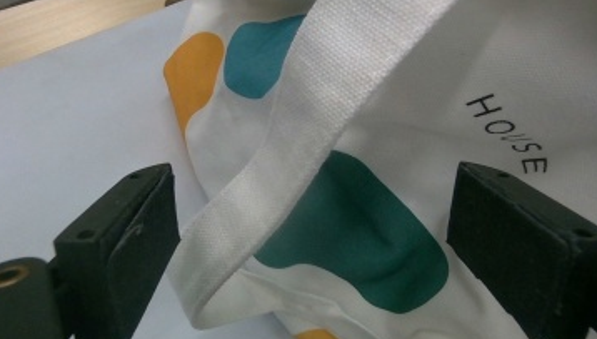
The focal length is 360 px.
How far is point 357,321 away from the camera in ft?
0.612

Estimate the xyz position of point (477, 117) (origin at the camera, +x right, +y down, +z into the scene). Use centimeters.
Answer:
(6.3, -1.8, 13.0)

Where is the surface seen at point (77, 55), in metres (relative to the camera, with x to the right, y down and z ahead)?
(-0.184, -0.094, 0.287)

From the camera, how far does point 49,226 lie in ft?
0.699

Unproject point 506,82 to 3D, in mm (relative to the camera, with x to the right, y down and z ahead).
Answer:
(67, -28, 119)

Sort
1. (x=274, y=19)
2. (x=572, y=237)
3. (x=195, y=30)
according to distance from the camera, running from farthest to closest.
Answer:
1. (x=195, y=30)
2. (x=274, y=19)
3. (x=572, y=237)

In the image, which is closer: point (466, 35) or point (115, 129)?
point (466, 35)

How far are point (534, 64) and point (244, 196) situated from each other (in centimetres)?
9.8

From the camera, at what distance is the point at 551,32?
0.109 metres

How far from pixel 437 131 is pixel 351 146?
0.035 metres

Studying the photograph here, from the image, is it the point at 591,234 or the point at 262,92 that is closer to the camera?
the point at 591,234

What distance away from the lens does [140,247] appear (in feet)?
0.248

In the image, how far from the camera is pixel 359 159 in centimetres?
16.1

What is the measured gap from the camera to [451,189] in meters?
0.156

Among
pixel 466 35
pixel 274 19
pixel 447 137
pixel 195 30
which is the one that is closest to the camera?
pixel 466 35

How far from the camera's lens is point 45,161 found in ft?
0.768

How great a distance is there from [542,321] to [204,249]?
8.1 centimetres

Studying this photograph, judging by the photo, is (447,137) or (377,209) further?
(377,209)

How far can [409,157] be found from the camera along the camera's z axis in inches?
6.07

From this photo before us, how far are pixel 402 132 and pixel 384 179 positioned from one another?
2.4 cm

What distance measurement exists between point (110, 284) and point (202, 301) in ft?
0.155

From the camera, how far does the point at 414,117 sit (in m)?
0.141
